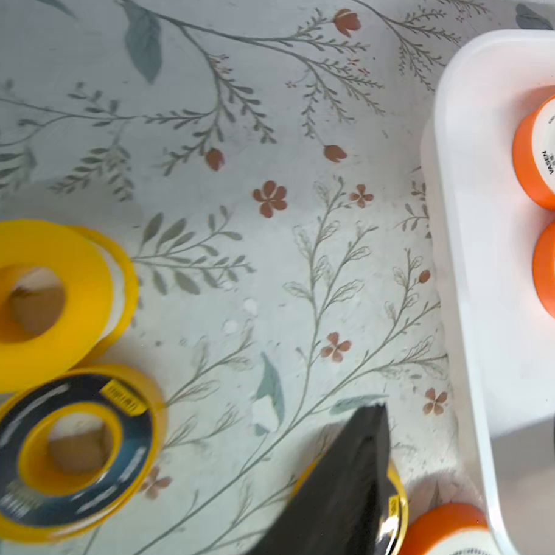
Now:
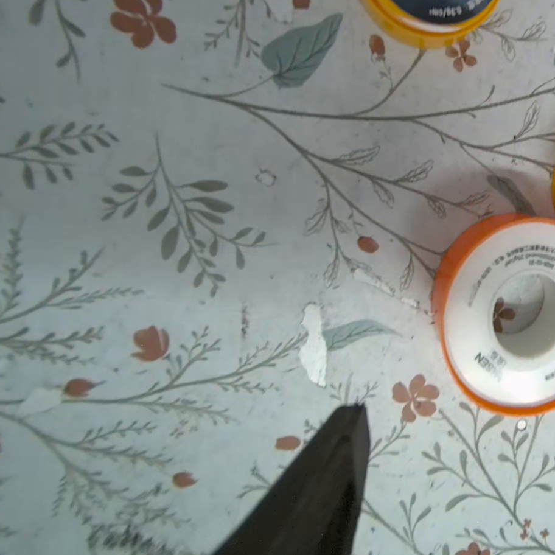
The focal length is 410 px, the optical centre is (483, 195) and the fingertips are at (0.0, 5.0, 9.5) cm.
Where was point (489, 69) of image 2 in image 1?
[187, 478]
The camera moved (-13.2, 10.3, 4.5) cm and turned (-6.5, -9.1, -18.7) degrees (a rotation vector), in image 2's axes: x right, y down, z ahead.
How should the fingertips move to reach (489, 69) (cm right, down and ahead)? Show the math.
In image 1: (187, 478)
Lens distortion: small
With the camera's turn undone = (187, 478) rotated by (6.5, 9.1, 18.7) degrees = (233, 310)
Parallax in x = 233 - 489 = -256 px
Pixels from centre = 233 - 483 = -250 px
Depth = (focal length · move right - pixels from centre · move ahead) / parallax = (410 · (-13.2) - (-250) · 4.5) / (-256) = (-5412 - (-1125)) / (-256) = -4287 / (-256) = 16.7 cm
Right of the camera ≈ 0.2 cm
Down from the camera ≈ -4.8 cm
From the fingertips = (right, down, depth) - fingertips = (0.2, -4.8, 16.7) - (0.0, 5.0, 9.5) = (0.2, -9.8, 7.2) cm
Between the fingers? no
